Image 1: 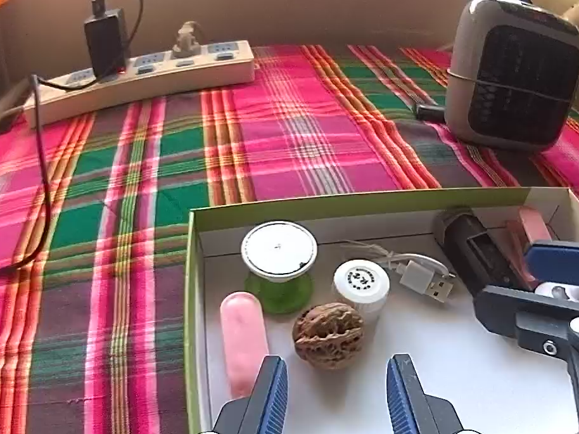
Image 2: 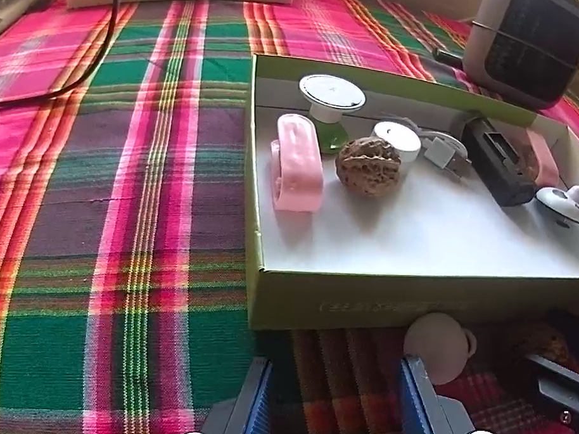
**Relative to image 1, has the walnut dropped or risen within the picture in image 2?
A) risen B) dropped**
A)

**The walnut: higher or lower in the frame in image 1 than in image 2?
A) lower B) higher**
A)

